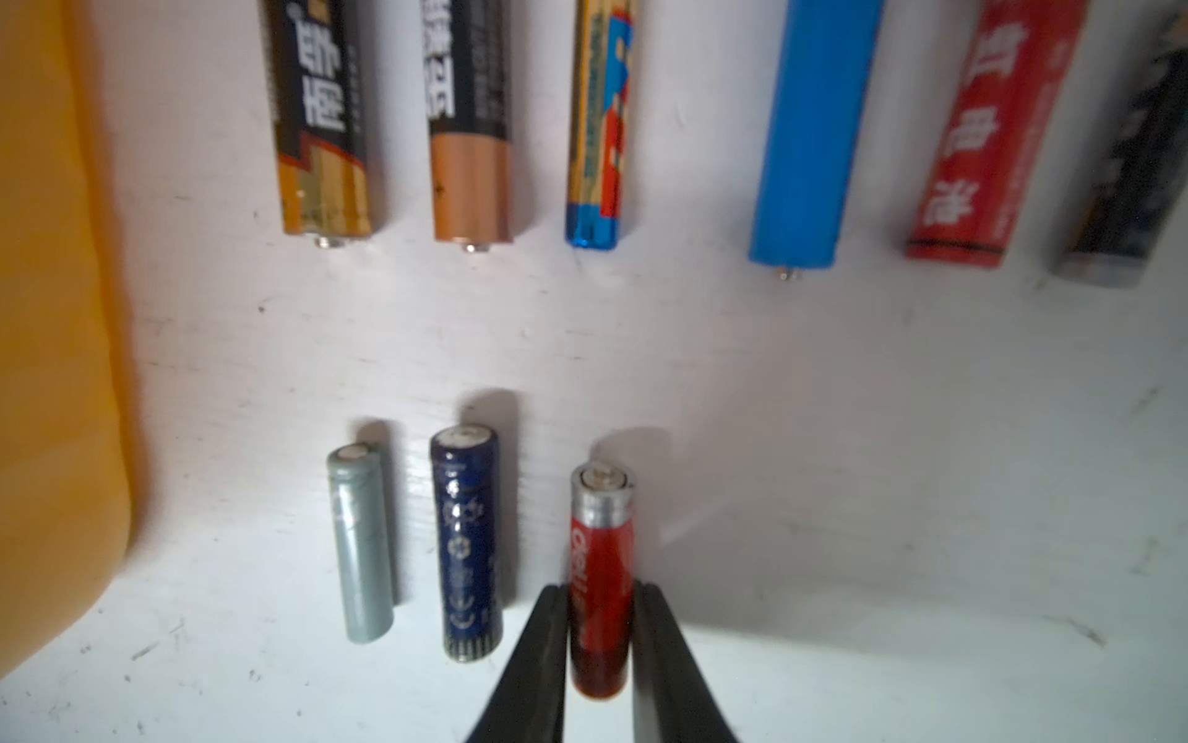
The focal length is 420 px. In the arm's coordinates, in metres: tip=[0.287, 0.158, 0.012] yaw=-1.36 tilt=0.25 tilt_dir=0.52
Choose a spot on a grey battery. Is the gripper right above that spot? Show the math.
Grey battery: at (356, 468)
Where the gripper would land: (594, 607)
Offset right in the image ≈ -0.049 m
Offset up in the image ≈ 0.032 m
Image right, in the arm's axes = (cos(yaw), sin(yaw)) = (cos(-1.36), sin(-1.36)) = (0.209, -0.978)
Image up, in the arm's axes = (-sin(yaw), cos(yaw)) = (0.978, 0.209)
Move = offset right * image right + offset up * image up = -0.049 * (0.209, -0.978) + 0.032 * (0.978, 0.209) = (0.021, 0.055) m
Goal = tip + move = (0.287, 0.158) + (0.021, 0.055) = (0.308, 0.213) m
Length of the move = sqrt(0.021^2 + 0.055^2) = 0.059 m
Lined up (within 0.02 m)? 0.059 >= 0.02, so no
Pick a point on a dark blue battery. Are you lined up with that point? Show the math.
Dark blue battery: at (464, 450)
Where the gripper would land: (594, 607)
Offset right in the image ≈ -0.025 m
Offset up in the image ≈ 0.038 m
Image right, in the arm's axes = (cos(yaw), sin(yaw)) = (cos(-1.36), sin(-1.36)) = (0.209, -0.978)
Image up, in the arm's axes = (-sin(yaw), cos(yaw)) = (0.978, 0.209)
Move = offset right * image right + offset up * image up = -0.025 * (0.209, -0.978) + 0.038 * (0.978, 0.209) = (0.032, 0.032) m
Goal = tip + move = (0.287, 0.158) + (0.032, 0.032) = (0.319, 0.190) m
Length of the move = sqrt(0.032^2 + 0.032^2) = 0.045 m
Lined up (within 0.02 m)? 0.045 >= 0.02, so no
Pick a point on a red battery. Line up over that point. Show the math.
Red battery: at (1029, 32)
Where the gripper would land: (594, 607)
Offset right in the image ≈ 0.060 m
Offset up in the image ≈ 0.101 m
Image right, in the arm's axes = (cos(yaw), sin(yaw)) = (cos(-1.36), sin(-1.36)) = (0.209, -0.978)
Image up, in the arm's axes = (-sin(yaw), cos(yaw)) = (0.978, 0.209)
Move = offset right * image right + offset up * image up = 0.060 * (0.209, -0.978) + 0.101 * (0.978, 0.209) = (0.111, -0.038) m
Goal = tip + move = (0.287, 0.158) + (0.111, -0.038) = (0.398, 0.120) m
Length of the move = sqrt(0.111^2 + (-0.038)^2) = 0.117 m
Lined up already (within 0.02 m)? 0.117 >= 0.02, so no
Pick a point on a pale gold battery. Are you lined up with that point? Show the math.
Pale gold battery: at (472, 158)
Where the gripper would land: (594, 607)
Offset right in the image ≈ -0.020 m
Offset up in the image ≈ 0.086 m
Image right, in the arm's axes = (cos(yaw), sin(yaw)) = (cos(-1.36), sin(-1.36)) = (0.209, -0.978)
Image up, in the arm's axes = (-sin(yaw), cos(yaw)) = (0.978, 0.209)
Move = offset right * image right + offset up * image up = -0.020 * (0.209, -0.978) + 0.086 * (0.978, 0.209) = (0.080, 0.038) m
Goal = tip + move = (0.287, 0.158) + (0.080, 0.038) = (0.367, 0.196) m
Length of the move = sqrt(0.080^2 + 0.038^2) = 0.089 m
Lined up (within 0.02 m)? 0.089 >= 0.02, so no
